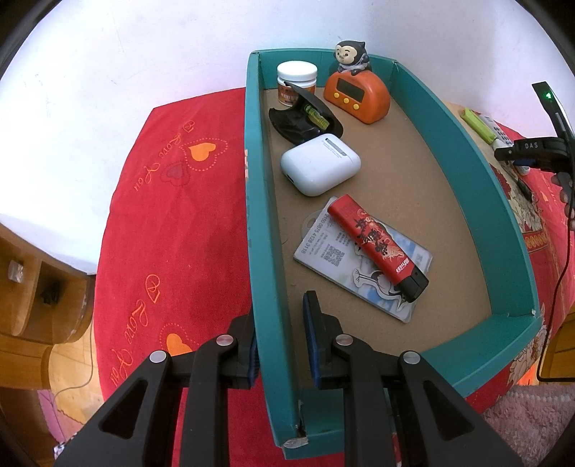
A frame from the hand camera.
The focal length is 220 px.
Question: Between the white earbud case at pixel (320, 163) and the orange timer at pixel (358, 91), which is further from where the shot was taken?
Answer: The orange timer

Question: Measure the straight-line distance from the point at (260, 139) to the card at pixel (323, 251). I need it in cm. Roughly is fine.
Answer: About 8 centimetres

Question: Which has the larger distance to the camera, the point at (260, 139) or the teal cardboard tray at pixel (464, 154)?
Answer: The teal cardboard tray at pixel (464, 154)

